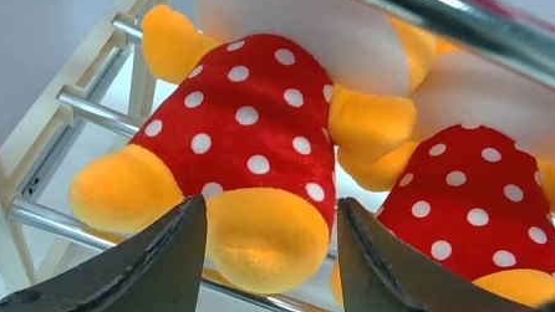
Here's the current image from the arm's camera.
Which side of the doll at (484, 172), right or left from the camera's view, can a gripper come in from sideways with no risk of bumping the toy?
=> right
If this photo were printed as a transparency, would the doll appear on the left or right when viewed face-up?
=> right
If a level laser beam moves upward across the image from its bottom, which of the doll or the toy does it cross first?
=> the doll
